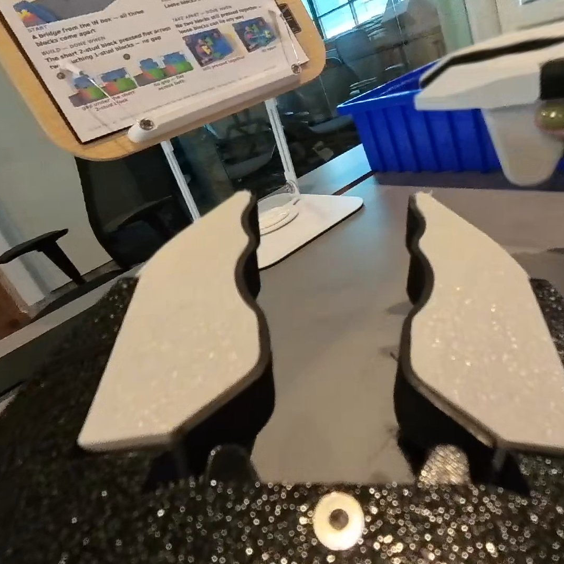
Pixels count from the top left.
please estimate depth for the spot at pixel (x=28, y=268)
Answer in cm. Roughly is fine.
The estimated depth of the spot at pixel (x=28, y=268) from the camera is 354 cm.
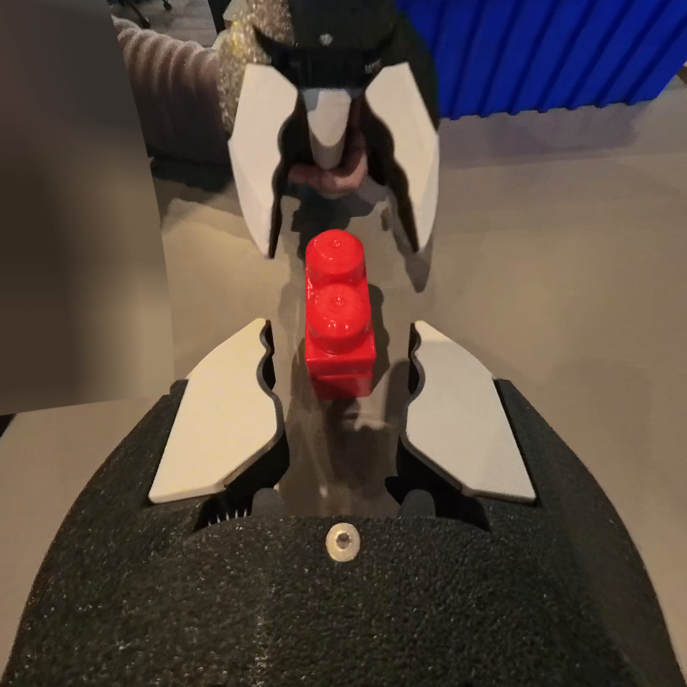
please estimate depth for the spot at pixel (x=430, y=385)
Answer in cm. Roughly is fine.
The estimated depth of the spot at pixel (x=430, y=385) from the camera is 9 cm.
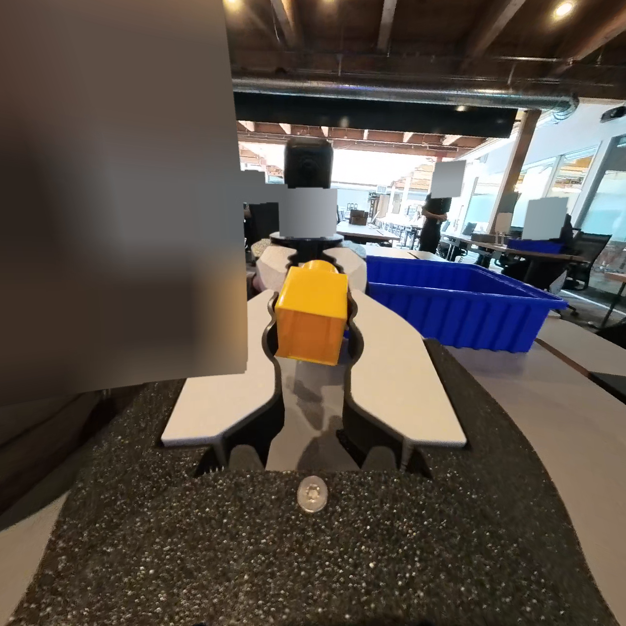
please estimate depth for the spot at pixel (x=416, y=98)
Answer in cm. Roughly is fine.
The estimated depth of the spot at pixel (x=416, y=98) from the camera is 397 cm.
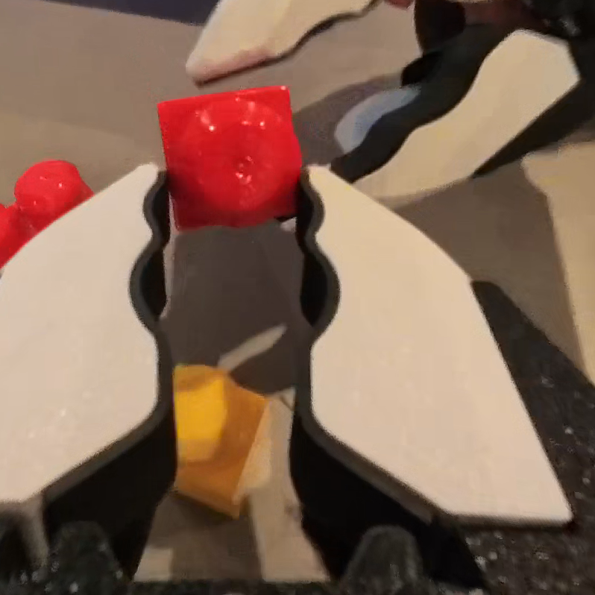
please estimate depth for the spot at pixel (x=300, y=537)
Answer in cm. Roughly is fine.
The estimated depth of the spot at pixel (x=300, y=537) from the camera is 21 cm.
